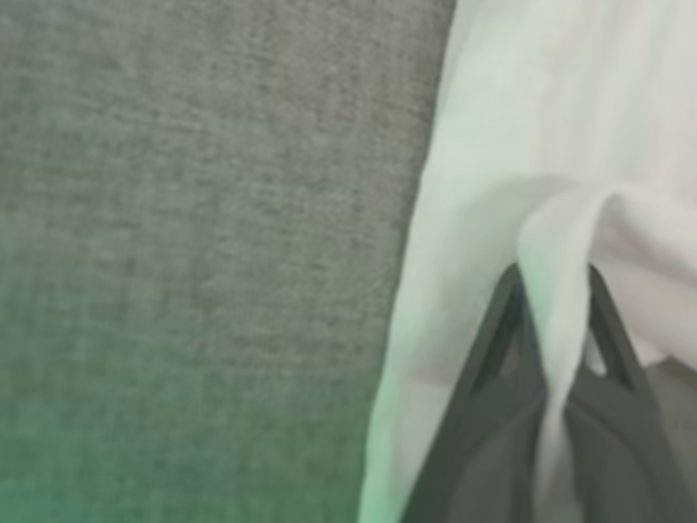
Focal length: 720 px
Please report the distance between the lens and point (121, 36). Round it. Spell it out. nine centimetres
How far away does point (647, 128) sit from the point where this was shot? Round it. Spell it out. twelve centimetres
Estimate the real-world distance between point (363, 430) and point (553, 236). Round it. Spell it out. three centimetres
